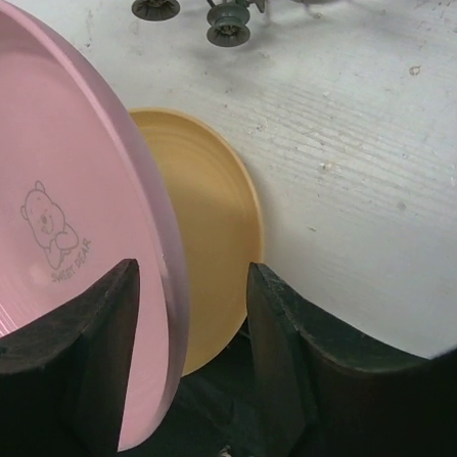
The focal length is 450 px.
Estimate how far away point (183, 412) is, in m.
0.324
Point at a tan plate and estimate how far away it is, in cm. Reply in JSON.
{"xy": [211, 188], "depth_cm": 31.8}
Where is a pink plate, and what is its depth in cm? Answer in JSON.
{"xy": [6, 106], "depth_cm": 19.9}
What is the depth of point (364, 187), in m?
0.287
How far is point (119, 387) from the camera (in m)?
0.113
